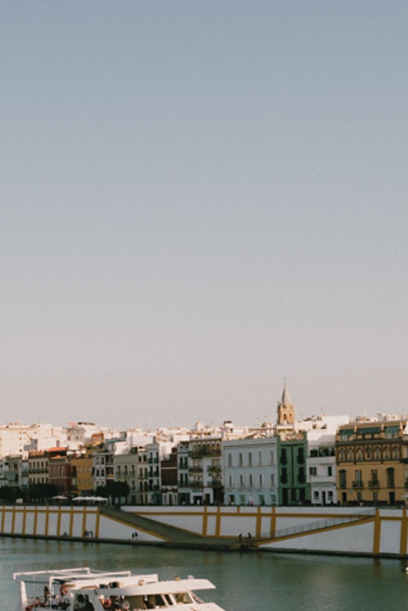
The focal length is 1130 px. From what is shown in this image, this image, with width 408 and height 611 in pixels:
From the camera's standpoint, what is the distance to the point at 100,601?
4667cm

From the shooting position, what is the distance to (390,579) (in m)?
75.6

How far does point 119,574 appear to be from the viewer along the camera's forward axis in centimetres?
5183

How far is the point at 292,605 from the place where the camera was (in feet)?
210

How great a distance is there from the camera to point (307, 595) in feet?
224
